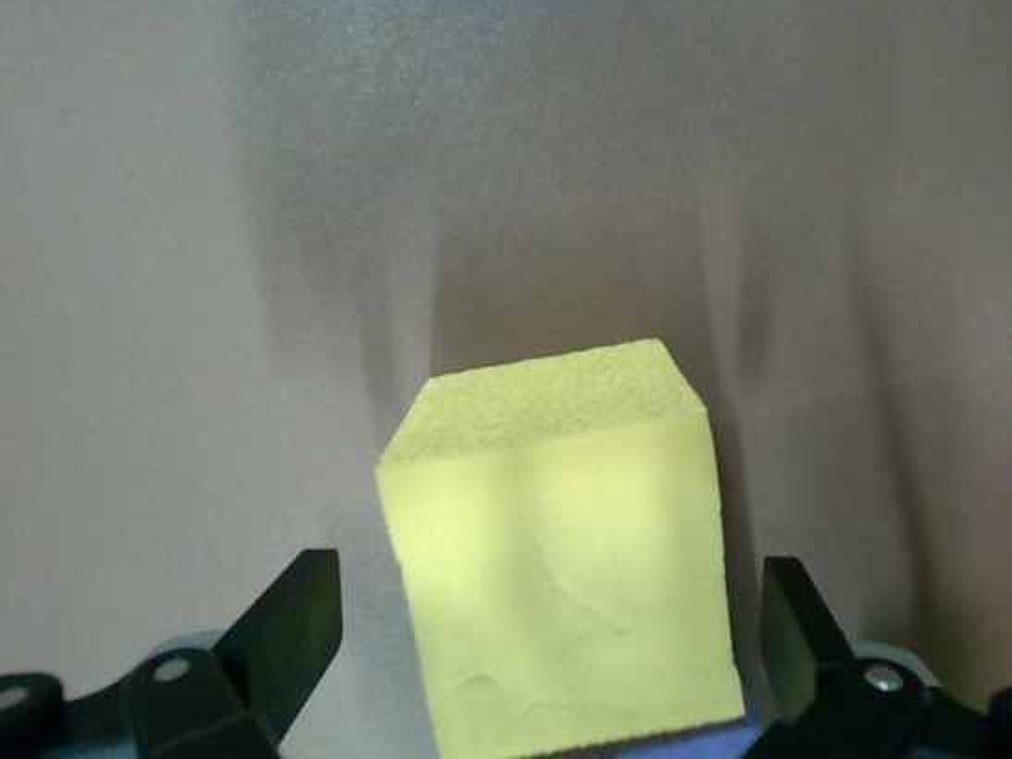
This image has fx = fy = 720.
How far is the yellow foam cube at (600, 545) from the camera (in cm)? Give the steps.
Physical span ≈ 5.6 cm
Opposite edges: (404, 580), (721, 524)
Span in pixels = sqrt((721 - 404)^2 + (580 - 524)^2) = 322 px
Distance from the camera = focal length * physical span / span in pixels = 720 * 5.6 / 322 = 12.5 cm
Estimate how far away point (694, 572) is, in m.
0.13
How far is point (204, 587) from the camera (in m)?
0.19
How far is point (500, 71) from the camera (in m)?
0.17
